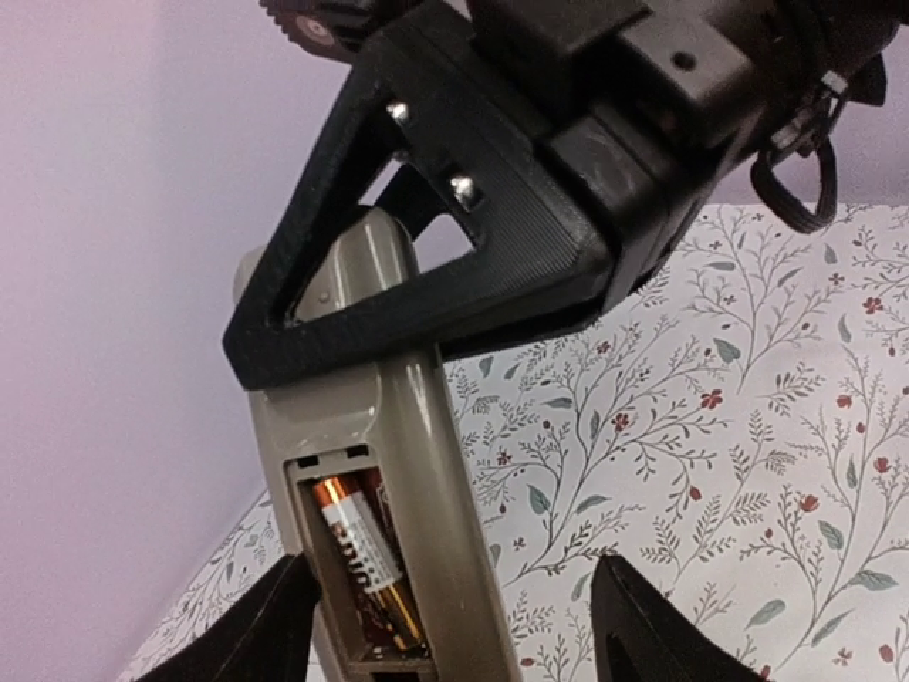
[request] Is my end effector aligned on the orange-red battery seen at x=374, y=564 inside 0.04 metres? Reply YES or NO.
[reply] YES.
